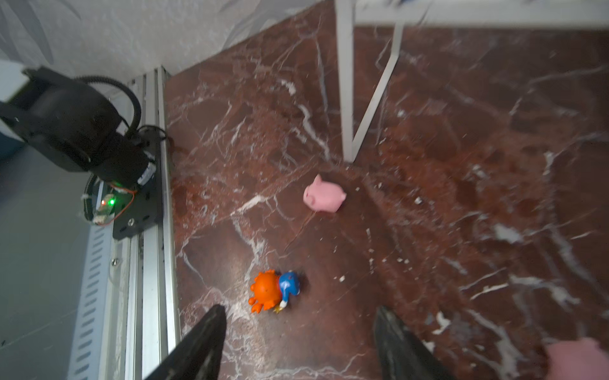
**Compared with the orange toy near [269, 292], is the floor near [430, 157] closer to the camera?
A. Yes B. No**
B.

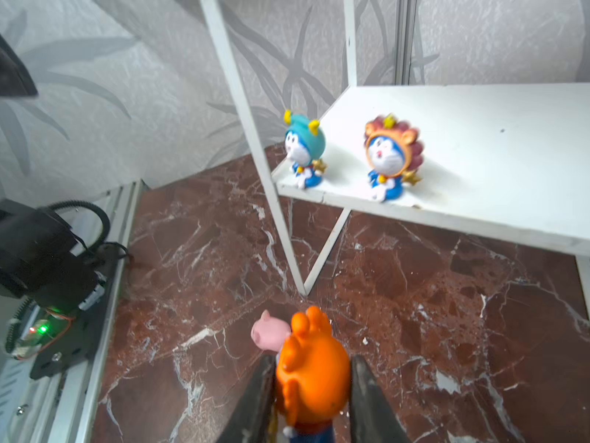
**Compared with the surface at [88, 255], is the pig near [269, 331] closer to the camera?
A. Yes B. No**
A.

